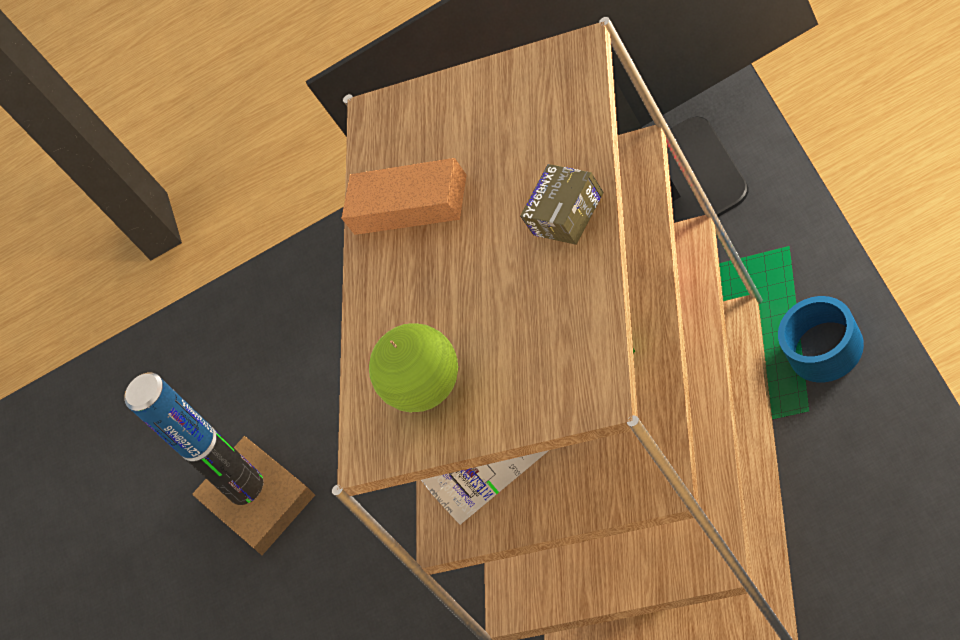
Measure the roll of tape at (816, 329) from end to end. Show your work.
True size: about 10.4 cm
Edge pixels: (802, 301), (840, 377)
Size in the image = sqrt((840 - 802)^2 + (377 - 301)^2) = 85 px
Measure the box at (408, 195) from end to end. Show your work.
True size: about 12.5 cm
Edge pixels: (344, 205), (464, 187)
Size in the image = sqrt((464 - 344)^2 + (205 - 187)^2) = 121 px
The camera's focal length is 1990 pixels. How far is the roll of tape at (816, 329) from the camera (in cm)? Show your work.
Depth = focal length * true size / size in the image = 1990 * 10.4 / 85 = 243.5 cm
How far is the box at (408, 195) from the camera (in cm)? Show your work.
Depth = focal length * true size / size in the image = 1990 * 12.5 / 121 = 205.6 cm
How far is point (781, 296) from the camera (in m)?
2.476
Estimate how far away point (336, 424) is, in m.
2.656
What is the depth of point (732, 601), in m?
2.264
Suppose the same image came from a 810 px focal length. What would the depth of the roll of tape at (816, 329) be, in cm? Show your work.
Depth = focal length * true size / size in the image = 810 * 10.4 / 85 = 99.1 cm
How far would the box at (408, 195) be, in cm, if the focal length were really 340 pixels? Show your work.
Depth = focal length * true size / size in the image = 340 * 12.5 / 121 = 35.1 cm
